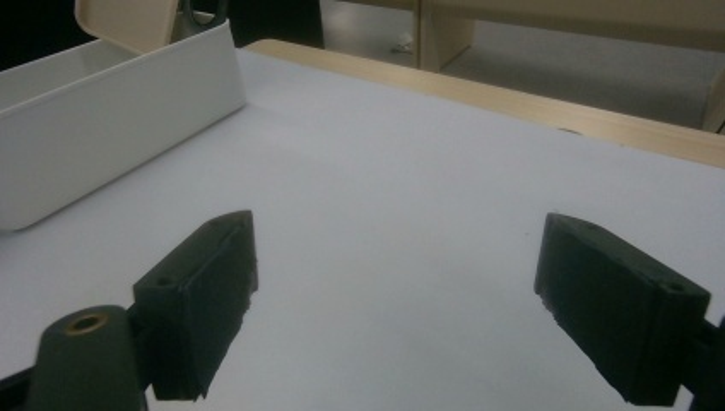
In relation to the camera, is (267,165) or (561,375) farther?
(267,165)

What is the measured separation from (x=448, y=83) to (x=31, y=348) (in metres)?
0.487

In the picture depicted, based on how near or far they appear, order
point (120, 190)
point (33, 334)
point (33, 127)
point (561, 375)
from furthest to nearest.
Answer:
point (120, 190) → point (33, 127) → point (33, 334) → point (561, 375)

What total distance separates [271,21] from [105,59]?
1033mm

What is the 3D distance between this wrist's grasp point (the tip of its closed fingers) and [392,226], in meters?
0.174

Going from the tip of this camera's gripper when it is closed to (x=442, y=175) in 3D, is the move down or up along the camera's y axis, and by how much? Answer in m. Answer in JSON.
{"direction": "up", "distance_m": 0.032}

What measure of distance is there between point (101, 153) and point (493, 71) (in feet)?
6.388

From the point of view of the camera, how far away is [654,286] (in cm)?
6.5

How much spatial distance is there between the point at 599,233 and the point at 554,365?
15.1 cm

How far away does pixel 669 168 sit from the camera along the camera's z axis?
307 millimetres

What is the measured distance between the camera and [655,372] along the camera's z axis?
0.068 meters

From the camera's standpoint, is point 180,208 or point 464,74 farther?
point 464,74

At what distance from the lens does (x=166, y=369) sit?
0.220ft

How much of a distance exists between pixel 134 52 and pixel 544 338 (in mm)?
432

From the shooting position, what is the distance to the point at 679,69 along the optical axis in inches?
69.87

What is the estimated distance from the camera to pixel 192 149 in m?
0.385

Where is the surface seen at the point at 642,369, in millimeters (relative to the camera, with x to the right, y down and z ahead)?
(52, 30, 68)

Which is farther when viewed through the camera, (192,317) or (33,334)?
(33,334)

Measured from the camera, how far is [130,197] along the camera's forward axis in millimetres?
336

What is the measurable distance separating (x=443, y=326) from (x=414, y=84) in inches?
14.25

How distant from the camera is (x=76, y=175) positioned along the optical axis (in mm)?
323

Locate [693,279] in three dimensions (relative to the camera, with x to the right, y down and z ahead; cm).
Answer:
(20.7, 4.7, 23.0)

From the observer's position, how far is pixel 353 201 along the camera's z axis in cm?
31.1

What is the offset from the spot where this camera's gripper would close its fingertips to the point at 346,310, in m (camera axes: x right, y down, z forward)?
(-0.019, 0.061, 0.124)

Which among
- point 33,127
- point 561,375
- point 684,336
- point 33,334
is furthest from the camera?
point 33,127

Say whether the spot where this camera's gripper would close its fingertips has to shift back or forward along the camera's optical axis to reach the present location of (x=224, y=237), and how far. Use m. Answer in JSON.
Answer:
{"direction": "back", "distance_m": 0.031}

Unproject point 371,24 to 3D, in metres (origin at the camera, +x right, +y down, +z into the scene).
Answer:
(0.068, -1.247, 2.565)
